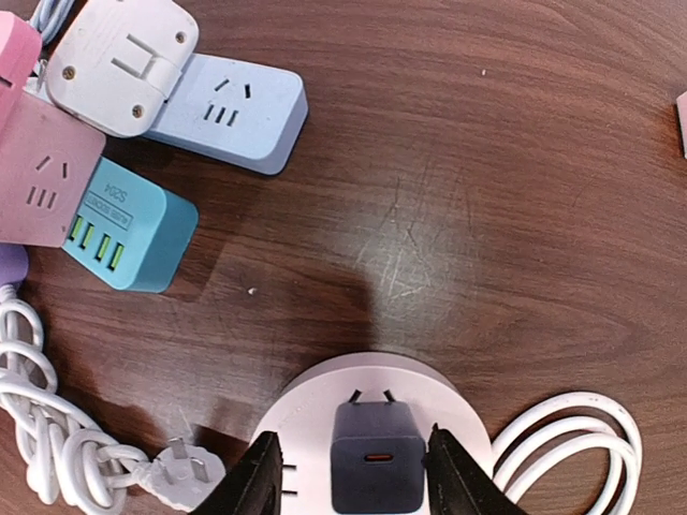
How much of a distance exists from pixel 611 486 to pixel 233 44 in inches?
13.05

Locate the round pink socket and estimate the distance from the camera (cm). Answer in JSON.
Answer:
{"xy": [312, 412], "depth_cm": 12.8}

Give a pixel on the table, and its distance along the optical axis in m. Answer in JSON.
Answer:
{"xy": [515, 215], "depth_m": 0.161}

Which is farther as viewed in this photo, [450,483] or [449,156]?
[449,156]

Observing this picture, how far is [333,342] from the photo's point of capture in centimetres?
15.9

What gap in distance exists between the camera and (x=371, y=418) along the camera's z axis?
0.109 metres

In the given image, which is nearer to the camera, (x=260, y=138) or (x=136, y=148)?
(x=260, y=138)

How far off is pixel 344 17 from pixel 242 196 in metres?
0.117

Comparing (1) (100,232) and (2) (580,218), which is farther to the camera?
(2) (580,218)

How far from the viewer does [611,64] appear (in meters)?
0.167

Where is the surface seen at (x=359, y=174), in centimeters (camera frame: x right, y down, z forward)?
(0.5, -3.7, 16.6)

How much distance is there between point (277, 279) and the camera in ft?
0.535

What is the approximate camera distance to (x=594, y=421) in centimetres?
14.4

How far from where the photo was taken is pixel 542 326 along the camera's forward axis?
15.5 cm

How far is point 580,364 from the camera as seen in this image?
0.152 metres

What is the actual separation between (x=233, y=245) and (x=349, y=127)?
0.079m

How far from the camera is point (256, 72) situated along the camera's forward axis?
0.474 feet

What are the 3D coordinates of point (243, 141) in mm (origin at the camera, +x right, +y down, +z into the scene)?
(-44, -47, 141)

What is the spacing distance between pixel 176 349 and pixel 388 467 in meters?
0.119

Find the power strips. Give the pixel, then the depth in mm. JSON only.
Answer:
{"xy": [130, 230], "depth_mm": 137}

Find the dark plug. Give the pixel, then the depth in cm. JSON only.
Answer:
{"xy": [376, 470], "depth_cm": 9.2}
